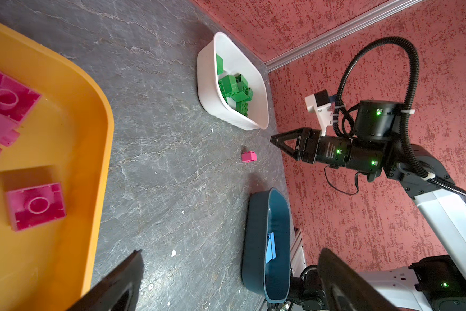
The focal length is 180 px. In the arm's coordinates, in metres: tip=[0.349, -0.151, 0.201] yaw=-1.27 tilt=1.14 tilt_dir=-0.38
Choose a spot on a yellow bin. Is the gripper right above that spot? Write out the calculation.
Yellow bin: pixel (36, 264)
Where the gripper would land: (91, 239)
Gap right in the image ~ -0.041 m
Gap up in the image ~ -0.015 m
Image right, in the arm's axes = (cos(yaw), sin(yaw)) = (cos(-1.27), sin(-1.27)) = (0.296, -0.955)
Image up, in the arm's axes = (-sin(yaw), cos(yaw)) = (0.955, 0.296)
Move = gap right * image right + gap up * image up = -0.041 * (0.296, -0.955) + (-0.015) * (0.955, 0.296) = (-0.026, 0.035) m
Target = tip + move = (0.349, -0.151) + (-0.026, 0.035) = (0.323, -0.116) m
Length of the move = sqrt((-0.026)**2 + 0.035**2) = 0.044 m
Lined up (within 0.02 m)? 0.044 >= 0.02, so no
